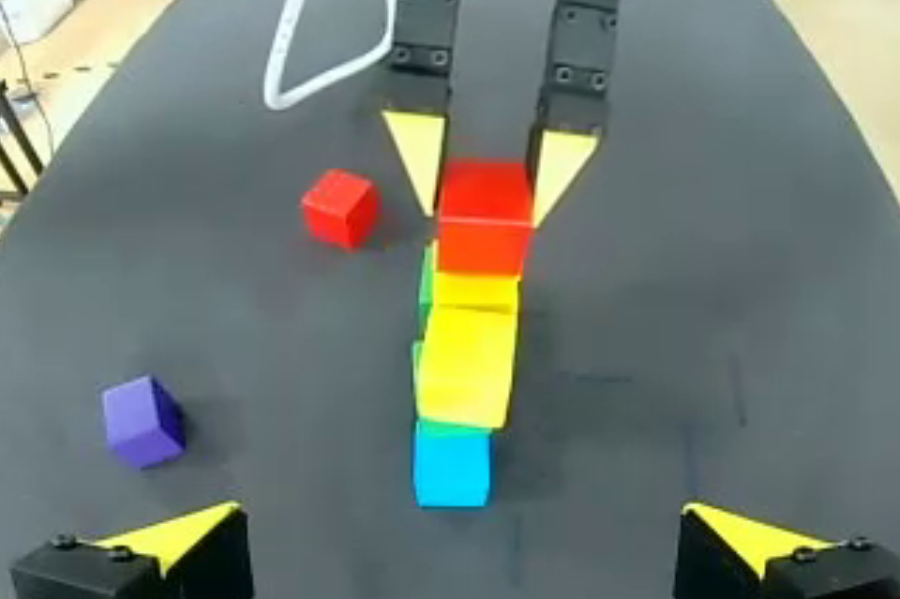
Prompt: Estimate depth: the red cube at [344, 201]. (Unit: inches) Roughly is fine.
Response: The red cube at [344, 201] sits about 12 inches away.

Prompt: Which would the camera see as farther away: the blue cube at [451, 459] or the yellow cube at [471, 341]?
Response: the blue cube

Prompt: For a 0.7 inches opening, is the red cube at [344, 201] narrow enough?
Response: No.

